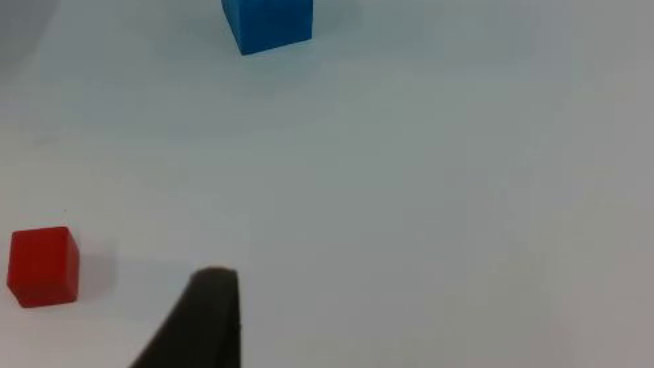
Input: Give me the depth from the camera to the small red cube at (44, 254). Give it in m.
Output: 0.405 m, roughly.
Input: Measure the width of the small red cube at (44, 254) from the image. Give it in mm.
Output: Roughly 34 mm.
